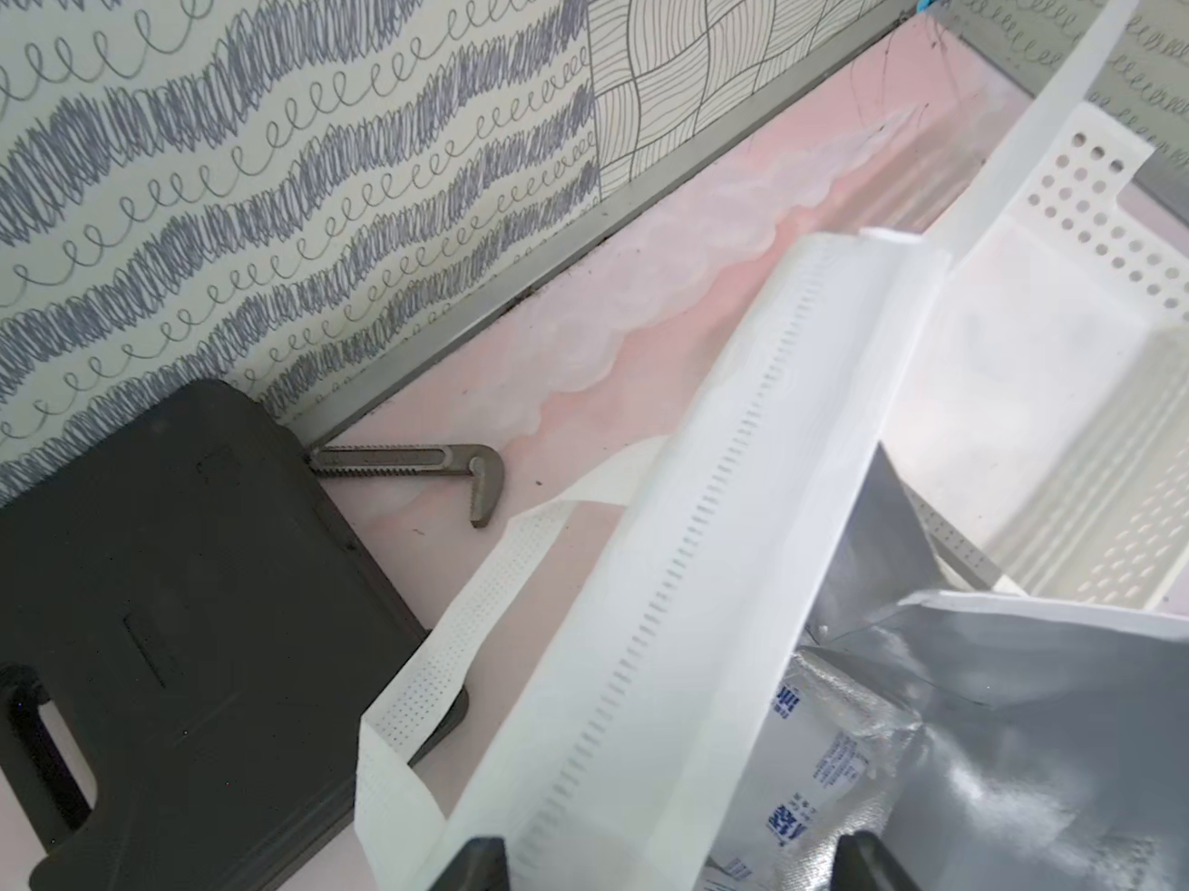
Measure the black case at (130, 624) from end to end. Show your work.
Actual size ~ 23.1 cm
Edges: (39, 486), (293, 870)
Apparent size = sqrt((293 - 39)**2 + (870 - 486)**2) = 460 px
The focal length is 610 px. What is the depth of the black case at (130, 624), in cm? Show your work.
Distance from the camera = focal length * actual size / apparent size = 610 * 23.1 / 460 = 30.6 cm
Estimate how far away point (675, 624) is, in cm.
10.8
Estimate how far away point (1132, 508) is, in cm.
40.1
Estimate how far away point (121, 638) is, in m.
0.30
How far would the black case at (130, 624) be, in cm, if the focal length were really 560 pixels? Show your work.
Distance from the camera = focal length * actual size / apparent size = 560 * 23.1 / 460 = 28.1 cm
